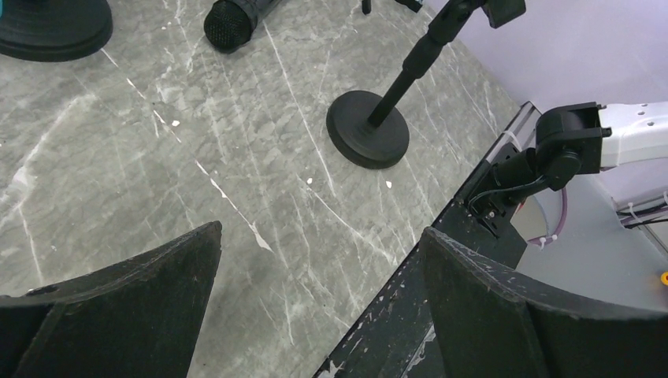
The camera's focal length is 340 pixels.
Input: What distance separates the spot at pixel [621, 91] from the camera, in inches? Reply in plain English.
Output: Estimated at 23.9 inches.
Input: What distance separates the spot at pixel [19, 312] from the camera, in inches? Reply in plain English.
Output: Estimated at 2.2 inches.
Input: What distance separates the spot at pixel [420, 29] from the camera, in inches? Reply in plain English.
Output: Estimated at 24.5 inches.
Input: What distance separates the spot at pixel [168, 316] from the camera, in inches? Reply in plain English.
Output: Estimated at 4.1 inches.
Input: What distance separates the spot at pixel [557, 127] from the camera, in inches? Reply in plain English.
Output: Estimated at 16.2 inches.
